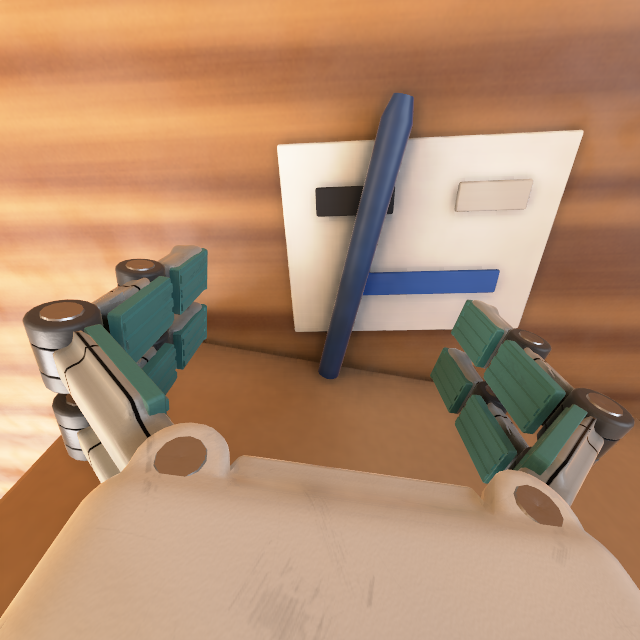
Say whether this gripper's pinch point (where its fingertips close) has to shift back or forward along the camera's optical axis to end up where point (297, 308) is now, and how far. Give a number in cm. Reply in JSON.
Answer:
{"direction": "forward", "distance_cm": 6.3}

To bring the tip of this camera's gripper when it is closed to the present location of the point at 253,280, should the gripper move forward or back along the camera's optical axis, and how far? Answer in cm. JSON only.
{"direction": "forward", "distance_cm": 5.7}

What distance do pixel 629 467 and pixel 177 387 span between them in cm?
30.0

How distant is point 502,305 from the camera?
0.674 feet

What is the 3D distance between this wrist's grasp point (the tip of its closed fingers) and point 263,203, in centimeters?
8.5

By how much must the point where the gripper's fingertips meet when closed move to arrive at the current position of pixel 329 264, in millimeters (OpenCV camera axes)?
(1, -35, 46)

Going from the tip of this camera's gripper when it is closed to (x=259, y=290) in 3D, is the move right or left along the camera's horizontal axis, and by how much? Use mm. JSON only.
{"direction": "left", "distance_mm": 47}

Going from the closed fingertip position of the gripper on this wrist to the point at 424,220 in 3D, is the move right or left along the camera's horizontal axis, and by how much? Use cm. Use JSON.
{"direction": "right", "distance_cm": 5.7}

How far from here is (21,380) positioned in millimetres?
259

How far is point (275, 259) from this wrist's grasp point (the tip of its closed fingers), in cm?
7.1

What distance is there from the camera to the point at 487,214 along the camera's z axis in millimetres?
176

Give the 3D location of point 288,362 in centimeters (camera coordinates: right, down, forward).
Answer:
(-2.4, 3.2, 22.7)

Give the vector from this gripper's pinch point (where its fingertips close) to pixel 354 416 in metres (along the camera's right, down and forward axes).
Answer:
(0.017, 0.063, 0.045)

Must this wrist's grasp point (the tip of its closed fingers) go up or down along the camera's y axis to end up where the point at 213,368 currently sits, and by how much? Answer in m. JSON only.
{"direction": "down", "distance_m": 0.034}

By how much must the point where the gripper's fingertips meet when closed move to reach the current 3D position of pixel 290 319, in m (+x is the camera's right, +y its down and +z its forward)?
(-0.027, 0.000, 0.071)

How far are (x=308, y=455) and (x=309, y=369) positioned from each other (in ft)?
0.235

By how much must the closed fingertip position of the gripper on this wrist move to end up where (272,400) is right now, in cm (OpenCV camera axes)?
(-3.6, 5.2, 4.3)

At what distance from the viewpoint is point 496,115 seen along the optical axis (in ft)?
0.508

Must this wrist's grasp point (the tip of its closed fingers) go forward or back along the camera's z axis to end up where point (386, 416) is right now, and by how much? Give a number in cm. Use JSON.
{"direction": "forward", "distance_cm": 5.0}
